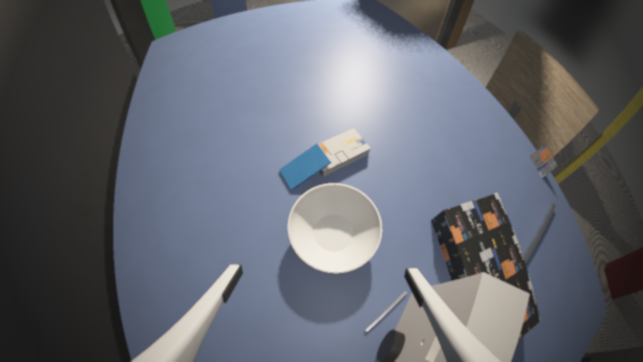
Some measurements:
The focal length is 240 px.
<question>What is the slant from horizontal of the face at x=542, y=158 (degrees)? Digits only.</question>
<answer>57</answer>
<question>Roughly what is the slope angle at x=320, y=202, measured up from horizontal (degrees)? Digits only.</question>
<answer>42</answer>
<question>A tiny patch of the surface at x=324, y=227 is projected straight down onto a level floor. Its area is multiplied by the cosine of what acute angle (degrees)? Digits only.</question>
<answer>0</answer>
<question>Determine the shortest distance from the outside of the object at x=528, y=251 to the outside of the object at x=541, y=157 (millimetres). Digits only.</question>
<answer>71</answer>
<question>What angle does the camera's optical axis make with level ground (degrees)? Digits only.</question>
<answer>61</answer>
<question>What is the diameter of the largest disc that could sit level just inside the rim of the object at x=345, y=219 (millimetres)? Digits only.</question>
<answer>120</answer>
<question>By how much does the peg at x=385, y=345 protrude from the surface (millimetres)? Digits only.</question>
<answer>14</answer>
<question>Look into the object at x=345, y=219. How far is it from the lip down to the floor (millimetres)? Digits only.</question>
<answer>33</answer>
